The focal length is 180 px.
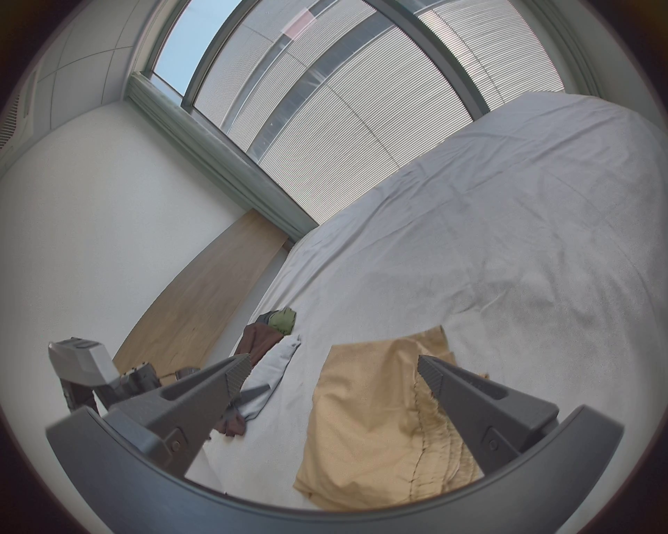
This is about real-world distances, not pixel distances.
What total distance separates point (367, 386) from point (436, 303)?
6.39 inches

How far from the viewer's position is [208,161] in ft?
3.556

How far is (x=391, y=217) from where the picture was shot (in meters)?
0.567

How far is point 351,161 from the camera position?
1.069 meters

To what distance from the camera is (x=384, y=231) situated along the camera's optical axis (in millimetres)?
541

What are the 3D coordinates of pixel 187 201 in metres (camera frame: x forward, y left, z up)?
(1.040, 1.061, 0.484)

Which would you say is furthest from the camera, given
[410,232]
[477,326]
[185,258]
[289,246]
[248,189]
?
[289,246]

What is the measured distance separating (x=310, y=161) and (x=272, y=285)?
865mm

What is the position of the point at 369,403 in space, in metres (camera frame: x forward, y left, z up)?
(0.198, -0.047, -0.176)

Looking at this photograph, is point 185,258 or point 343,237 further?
point 185,258

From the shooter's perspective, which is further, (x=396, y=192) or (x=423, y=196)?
(x=396, y=192)

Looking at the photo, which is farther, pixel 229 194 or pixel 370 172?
pixel 229 194

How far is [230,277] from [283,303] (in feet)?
1.726

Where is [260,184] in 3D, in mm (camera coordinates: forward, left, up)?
(1196, 535, 608)

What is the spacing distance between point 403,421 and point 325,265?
0.579 m

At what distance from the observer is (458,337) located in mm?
199

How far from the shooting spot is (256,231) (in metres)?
1.301

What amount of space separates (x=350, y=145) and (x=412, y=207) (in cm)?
77.3

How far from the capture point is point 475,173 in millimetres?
378

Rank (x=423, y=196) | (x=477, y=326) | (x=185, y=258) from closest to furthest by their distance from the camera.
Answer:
(x=477, y=326) → (x=423, y=196) → (x=185, y=258)

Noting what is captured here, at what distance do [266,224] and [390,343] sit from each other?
137.8 cm

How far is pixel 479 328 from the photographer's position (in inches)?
7.19

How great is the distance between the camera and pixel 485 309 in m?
0.190
